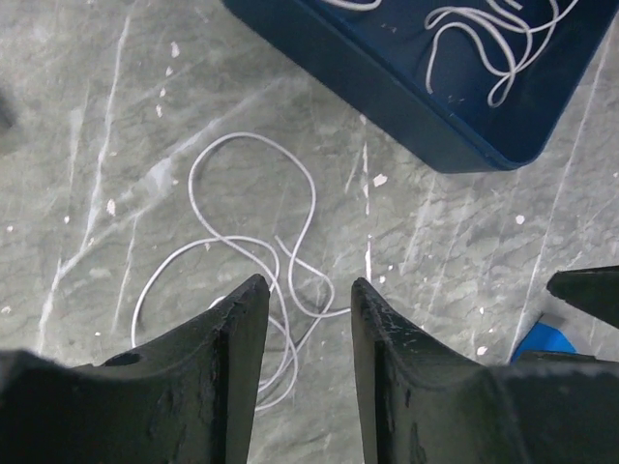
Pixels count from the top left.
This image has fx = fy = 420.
The spot at pixel 455,193 is at a depth of 26 centimeters.
The spot at pixel 236,240 is at a depth of 22 centimeters.
The spot at pixel 437,65 is at a depth of 25 centimeters.
The spot at pixel 579,232 is at a depth of 30 centimeters.
